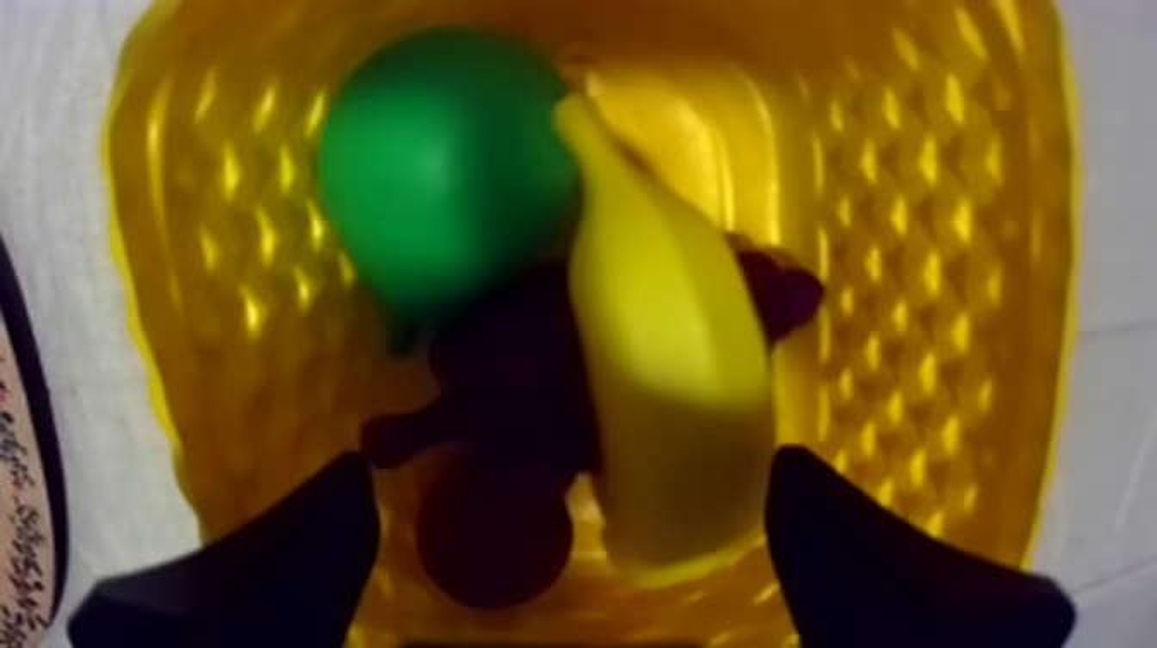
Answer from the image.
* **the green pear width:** 59 mm.
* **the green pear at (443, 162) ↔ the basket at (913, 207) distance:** 120 mm.
